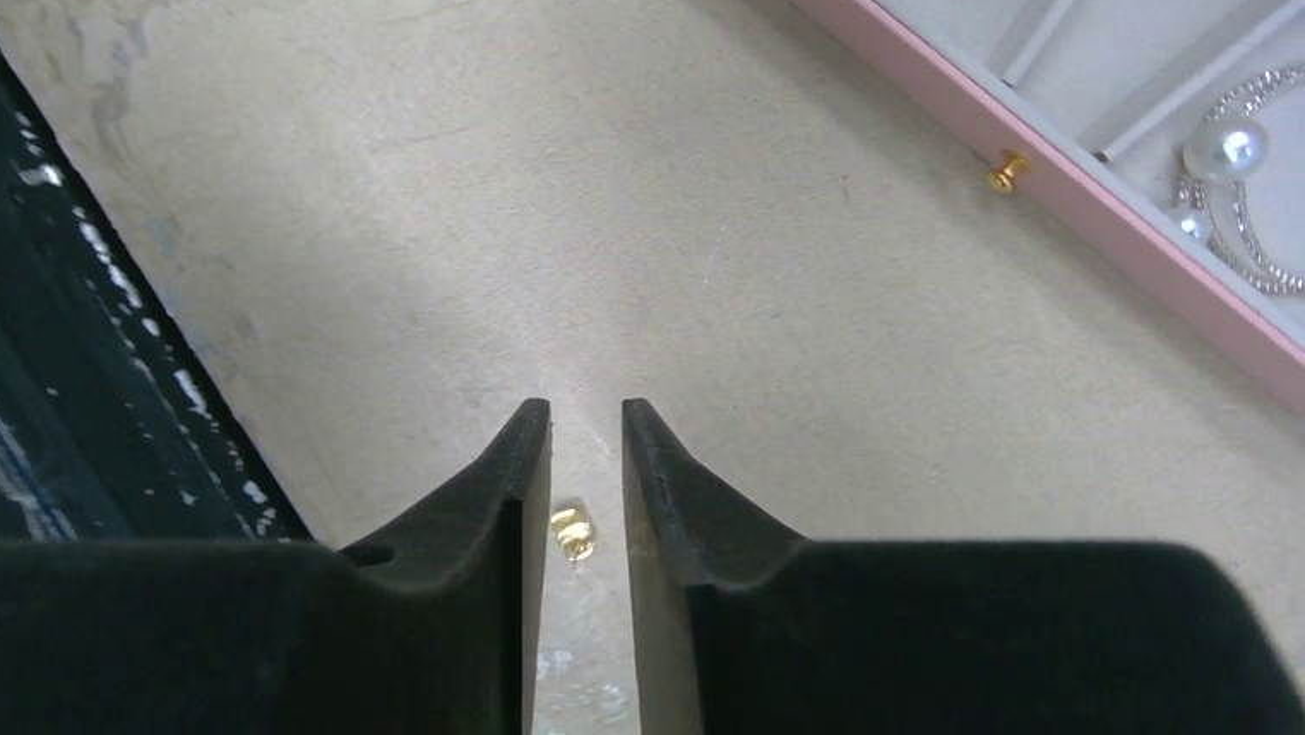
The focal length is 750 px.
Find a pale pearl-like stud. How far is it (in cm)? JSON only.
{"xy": [1227, 148], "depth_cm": 17.0}
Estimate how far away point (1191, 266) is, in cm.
16.6
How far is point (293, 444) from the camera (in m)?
0.22
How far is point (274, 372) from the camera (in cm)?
21.8
